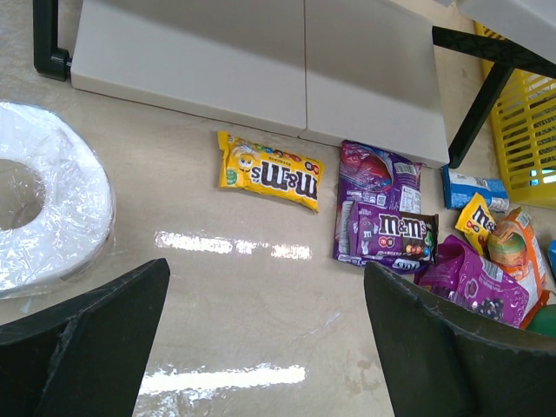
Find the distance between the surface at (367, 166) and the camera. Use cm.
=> 40.1
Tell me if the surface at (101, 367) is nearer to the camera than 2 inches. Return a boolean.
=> false
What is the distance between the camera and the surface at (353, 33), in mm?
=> 443
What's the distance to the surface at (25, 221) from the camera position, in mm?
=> 184
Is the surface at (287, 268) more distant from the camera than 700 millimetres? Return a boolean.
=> false
